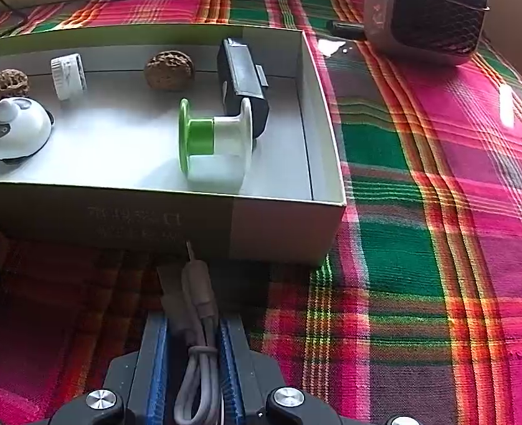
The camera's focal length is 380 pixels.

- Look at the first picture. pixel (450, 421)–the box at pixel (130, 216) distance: 5.4 inches
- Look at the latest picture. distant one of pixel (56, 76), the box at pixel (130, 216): Pixel (56, 76)
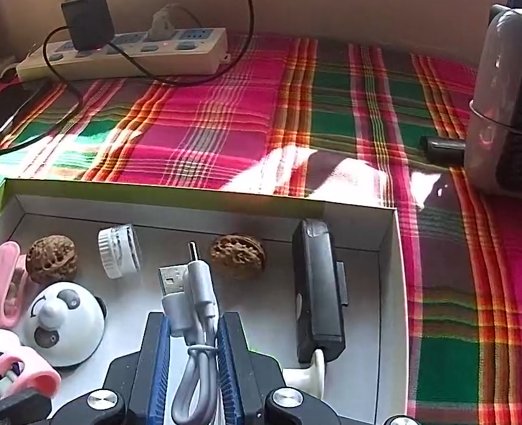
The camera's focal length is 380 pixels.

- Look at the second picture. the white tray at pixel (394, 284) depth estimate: 6.8 inches
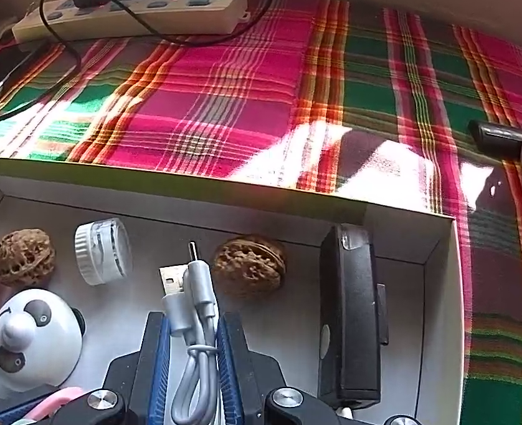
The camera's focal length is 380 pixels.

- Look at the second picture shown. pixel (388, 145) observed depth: 11.2 inches
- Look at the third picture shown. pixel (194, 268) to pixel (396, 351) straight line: 3.5 inches
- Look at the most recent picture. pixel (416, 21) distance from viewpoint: 13.3 inches
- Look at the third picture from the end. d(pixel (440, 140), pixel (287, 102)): 3.9 inches
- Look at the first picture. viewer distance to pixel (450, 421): 4.4 inches
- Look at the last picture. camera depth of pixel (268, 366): 3.6 inches
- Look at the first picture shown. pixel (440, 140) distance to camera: 8.8 inches
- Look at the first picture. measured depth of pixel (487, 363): 5.0 inches
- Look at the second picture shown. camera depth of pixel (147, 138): 11.4 inches
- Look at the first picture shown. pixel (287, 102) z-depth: 8.7 inches
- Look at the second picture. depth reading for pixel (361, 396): 6.2 inches
